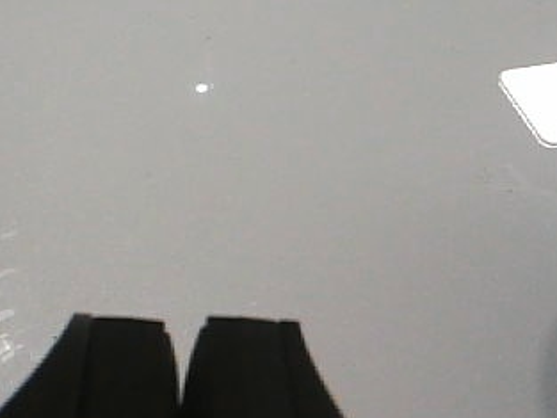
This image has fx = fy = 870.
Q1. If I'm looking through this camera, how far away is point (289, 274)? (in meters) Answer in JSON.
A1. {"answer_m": 0.447}

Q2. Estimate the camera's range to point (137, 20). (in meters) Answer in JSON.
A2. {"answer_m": 0.619}

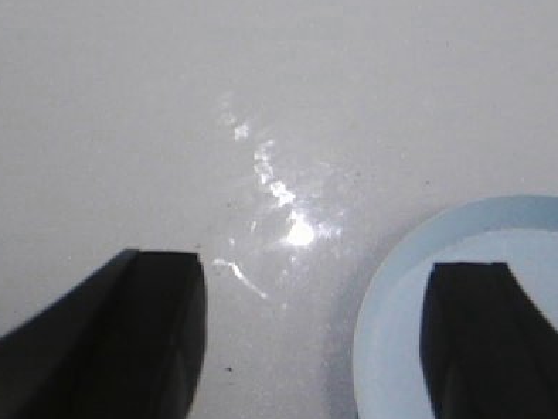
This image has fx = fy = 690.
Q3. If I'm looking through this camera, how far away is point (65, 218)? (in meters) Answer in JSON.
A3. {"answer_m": 0.395}

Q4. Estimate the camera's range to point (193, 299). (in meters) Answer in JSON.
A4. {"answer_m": 0.109}

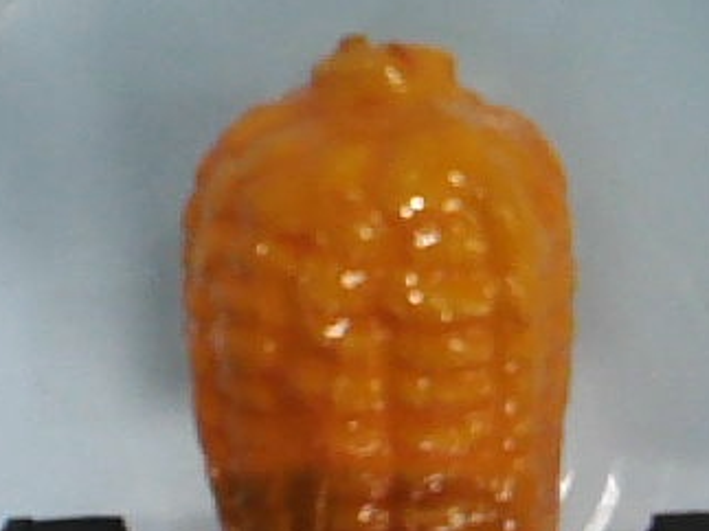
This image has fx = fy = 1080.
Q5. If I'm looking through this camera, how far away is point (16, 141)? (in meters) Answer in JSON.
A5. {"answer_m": 0.148}

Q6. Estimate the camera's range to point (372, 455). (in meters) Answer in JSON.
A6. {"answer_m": 0.109}

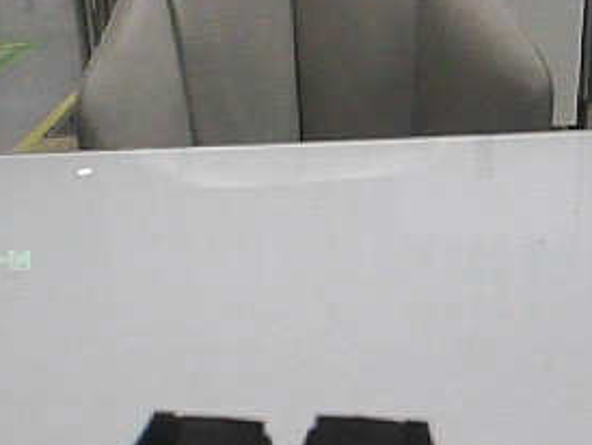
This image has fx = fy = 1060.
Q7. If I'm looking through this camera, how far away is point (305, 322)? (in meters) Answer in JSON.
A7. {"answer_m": 0.588}

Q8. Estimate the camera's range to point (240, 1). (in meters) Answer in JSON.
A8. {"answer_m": 1.136}

